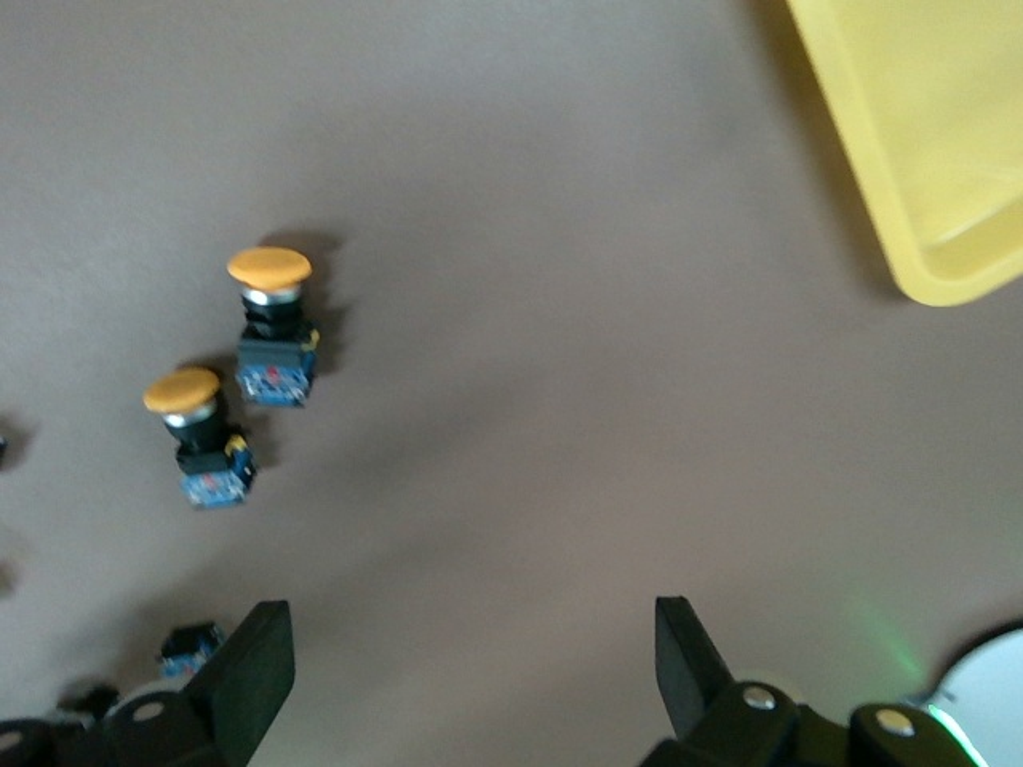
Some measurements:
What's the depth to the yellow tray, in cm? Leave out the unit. 30.1
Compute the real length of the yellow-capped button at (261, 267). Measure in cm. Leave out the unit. 3.9
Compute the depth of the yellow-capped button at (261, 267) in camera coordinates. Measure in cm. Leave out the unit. 30.1
